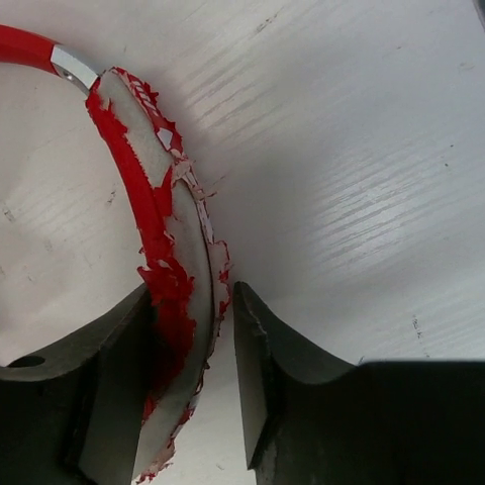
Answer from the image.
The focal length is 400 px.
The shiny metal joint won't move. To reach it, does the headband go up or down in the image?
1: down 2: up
2: up
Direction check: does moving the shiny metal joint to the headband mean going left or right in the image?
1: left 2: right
2: right
